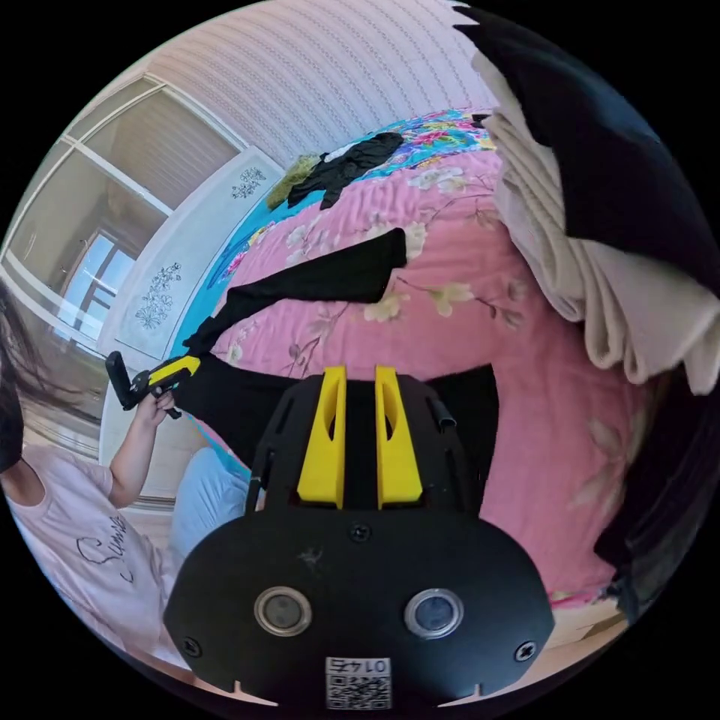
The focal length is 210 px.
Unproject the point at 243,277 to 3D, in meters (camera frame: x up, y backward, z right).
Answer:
(0.386, -0.765, -0.500)

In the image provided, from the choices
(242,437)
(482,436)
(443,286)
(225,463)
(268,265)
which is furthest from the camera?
(268,265)

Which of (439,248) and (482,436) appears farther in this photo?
(439,248)

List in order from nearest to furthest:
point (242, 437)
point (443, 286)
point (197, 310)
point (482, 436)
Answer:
point (482, 436), point (443, 286), point (242, 437), point (197, 310)

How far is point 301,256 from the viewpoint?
565mm

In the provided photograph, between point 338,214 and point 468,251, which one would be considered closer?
point 468,251

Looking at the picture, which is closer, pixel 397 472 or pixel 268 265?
pixel 397 472

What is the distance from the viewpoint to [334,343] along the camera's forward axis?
14.49 inches

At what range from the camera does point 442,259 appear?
31.0cm

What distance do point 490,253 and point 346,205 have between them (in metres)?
0.48

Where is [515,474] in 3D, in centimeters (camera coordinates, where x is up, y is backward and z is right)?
(-10.9, -17.1, 16.1)

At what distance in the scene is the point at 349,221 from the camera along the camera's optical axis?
1.626 feet

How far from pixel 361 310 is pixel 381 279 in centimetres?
6.7

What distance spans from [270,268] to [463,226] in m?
0.61

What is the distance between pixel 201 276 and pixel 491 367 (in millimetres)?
1775

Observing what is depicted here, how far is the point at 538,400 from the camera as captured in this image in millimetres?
183

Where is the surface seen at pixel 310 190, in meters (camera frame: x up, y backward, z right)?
(0.886, -0.814, -0.257)

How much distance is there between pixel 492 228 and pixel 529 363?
25.4 cm

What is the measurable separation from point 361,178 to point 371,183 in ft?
0.43

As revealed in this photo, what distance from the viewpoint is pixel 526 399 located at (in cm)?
19.0

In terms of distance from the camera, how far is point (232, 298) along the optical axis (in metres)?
0.61

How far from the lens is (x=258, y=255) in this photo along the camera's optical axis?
2.554ft

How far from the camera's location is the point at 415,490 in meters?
0.06
